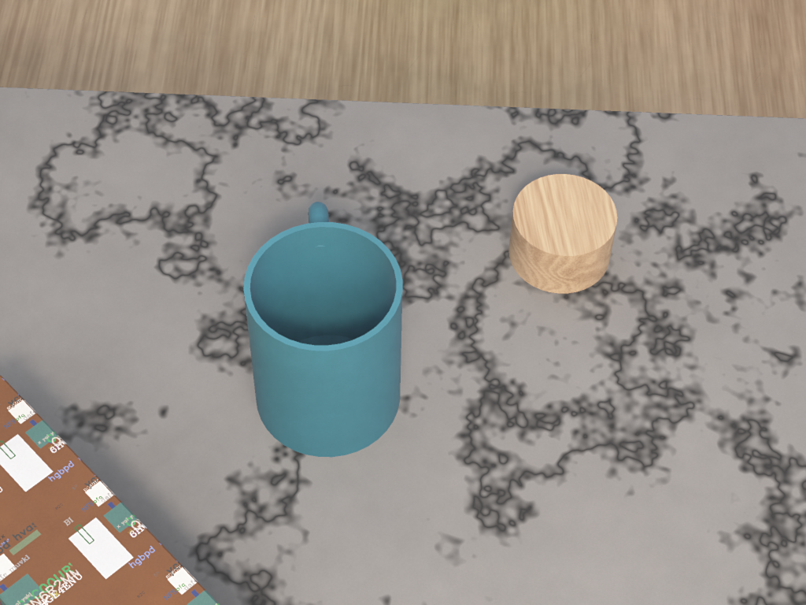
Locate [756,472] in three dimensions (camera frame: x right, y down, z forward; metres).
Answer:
(0.177, 0.085, 0.829)

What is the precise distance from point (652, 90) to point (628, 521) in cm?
119.1

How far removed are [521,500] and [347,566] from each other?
9.3cm

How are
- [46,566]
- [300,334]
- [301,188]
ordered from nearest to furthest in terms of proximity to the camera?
[46,566] < [300,334] < [301,188]

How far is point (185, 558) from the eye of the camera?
0.797 metres

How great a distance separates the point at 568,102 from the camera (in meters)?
1.921

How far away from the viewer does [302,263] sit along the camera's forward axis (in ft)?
2.669

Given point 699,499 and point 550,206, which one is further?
point 550,206

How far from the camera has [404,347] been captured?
87.0cm

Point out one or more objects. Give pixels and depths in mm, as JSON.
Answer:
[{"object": "cylinder", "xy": [562, 233], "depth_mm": 872}]

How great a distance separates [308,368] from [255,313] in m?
0.035

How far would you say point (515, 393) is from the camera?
33.62 inches

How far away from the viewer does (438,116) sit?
963 mm

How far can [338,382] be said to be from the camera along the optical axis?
2.543ft

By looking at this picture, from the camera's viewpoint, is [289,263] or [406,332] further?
[406,332]

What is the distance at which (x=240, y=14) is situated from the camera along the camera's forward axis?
6.551ft

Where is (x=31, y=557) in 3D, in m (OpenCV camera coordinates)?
(-0.156, 0.107, 0.693)

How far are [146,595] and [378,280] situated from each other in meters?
0.204
